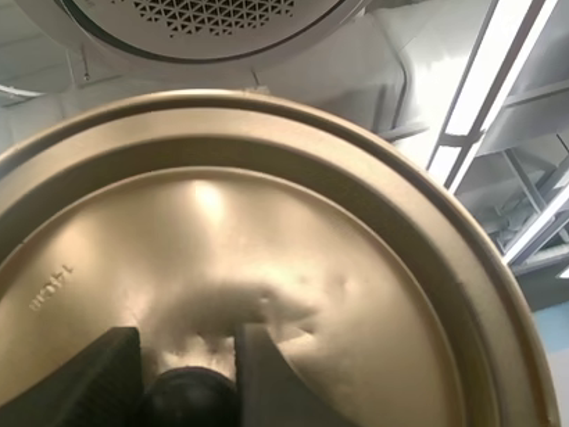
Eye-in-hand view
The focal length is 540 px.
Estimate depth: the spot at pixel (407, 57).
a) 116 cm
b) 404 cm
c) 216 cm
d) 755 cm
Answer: c
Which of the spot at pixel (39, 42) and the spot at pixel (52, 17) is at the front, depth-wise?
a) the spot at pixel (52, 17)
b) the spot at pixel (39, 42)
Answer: a
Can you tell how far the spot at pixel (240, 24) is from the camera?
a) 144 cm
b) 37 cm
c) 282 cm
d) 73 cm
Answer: a
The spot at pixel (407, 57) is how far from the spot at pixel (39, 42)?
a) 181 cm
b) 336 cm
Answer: a
